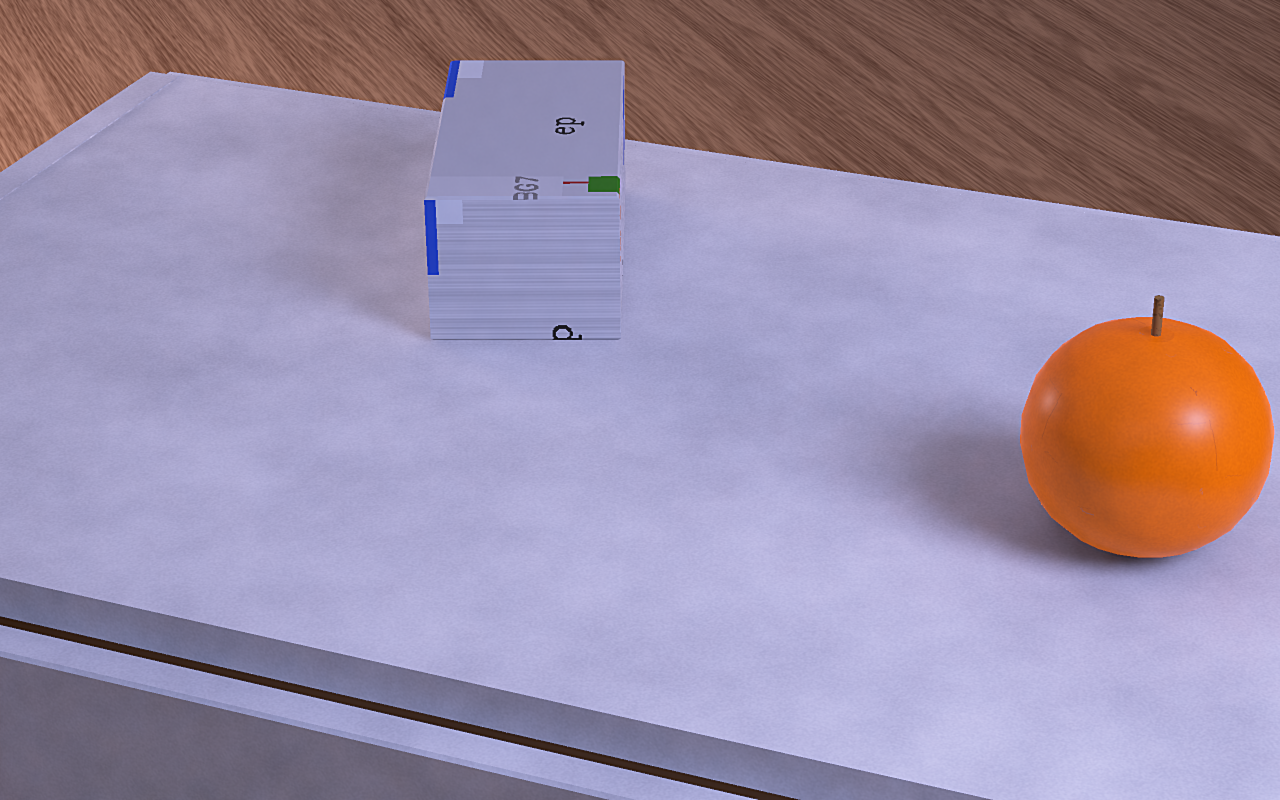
the box near 528,202 distance from lens	0.766 metres.
viewer distance to the point at 547,587	0.669 metres.
more distant of the point at 445,611 / the point at 92,207	The point at 92,207.
the box near 528,202 to the point at 445,611 straight line	0.153 metres.
depth reading for the point at 490,401	0.755 metres.
spatial distance the point at 490,401 to the point at 547,587	0.099 metres.
